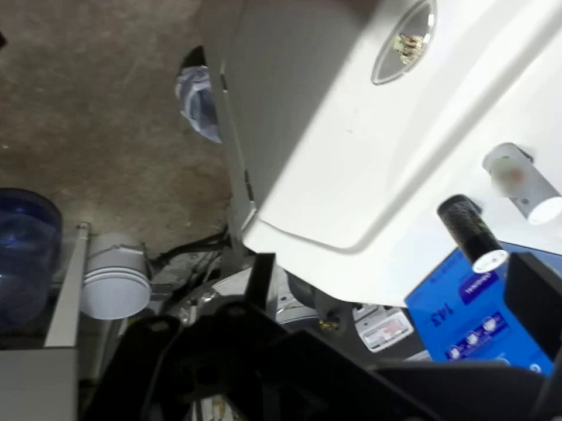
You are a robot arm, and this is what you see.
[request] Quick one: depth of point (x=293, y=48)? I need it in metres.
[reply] 0.58 m
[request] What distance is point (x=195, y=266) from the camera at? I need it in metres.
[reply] 1.81 m
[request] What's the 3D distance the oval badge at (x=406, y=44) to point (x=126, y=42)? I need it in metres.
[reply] 1.02 m
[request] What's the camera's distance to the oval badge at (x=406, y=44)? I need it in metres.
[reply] 0.42 m
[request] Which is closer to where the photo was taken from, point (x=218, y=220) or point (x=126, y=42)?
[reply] point (x=126, y=42)
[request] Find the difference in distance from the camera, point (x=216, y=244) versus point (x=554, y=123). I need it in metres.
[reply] 1.31 m
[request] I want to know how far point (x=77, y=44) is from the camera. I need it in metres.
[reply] 1.20 m
